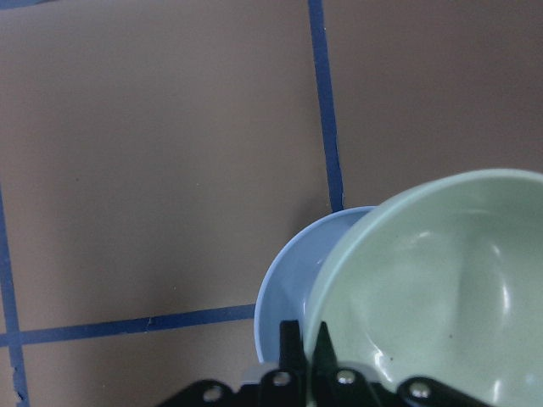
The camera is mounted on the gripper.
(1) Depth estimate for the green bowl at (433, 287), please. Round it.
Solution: Approx. 7 inches
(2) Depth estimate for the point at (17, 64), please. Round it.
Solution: Approx. 11 inches
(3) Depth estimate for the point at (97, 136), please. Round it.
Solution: Approx. 11 inches
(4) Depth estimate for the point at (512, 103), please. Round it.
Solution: Approx. 11 inches
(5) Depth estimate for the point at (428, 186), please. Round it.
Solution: Approx. 6 inches
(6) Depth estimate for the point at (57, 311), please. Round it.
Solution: Approx. 11 inches
